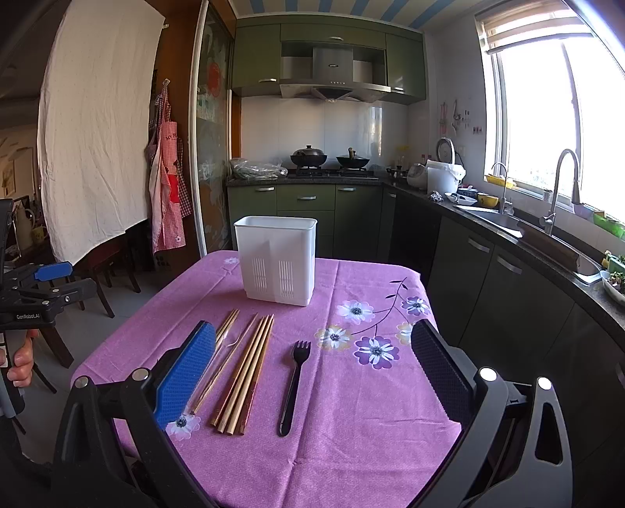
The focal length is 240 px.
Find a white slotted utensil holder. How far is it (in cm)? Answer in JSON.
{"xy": [277, 260], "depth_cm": 42.0}
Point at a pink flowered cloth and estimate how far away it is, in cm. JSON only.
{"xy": [352, 391], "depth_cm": 28.0}
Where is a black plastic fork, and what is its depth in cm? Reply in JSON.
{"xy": [294, 385], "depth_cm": 28.8}
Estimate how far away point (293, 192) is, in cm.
184.4
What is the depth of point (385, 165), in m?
2.29
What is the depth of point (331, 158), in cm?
222.8
